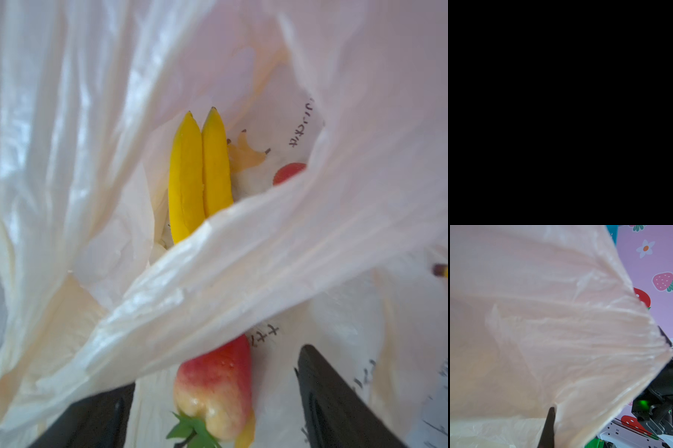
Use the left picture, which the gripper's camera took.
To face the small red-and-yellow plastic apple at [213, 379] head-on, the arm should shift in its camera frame down.
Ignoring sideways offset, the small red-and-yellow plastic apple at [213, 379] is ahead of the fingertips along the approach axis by 5 centimetres.
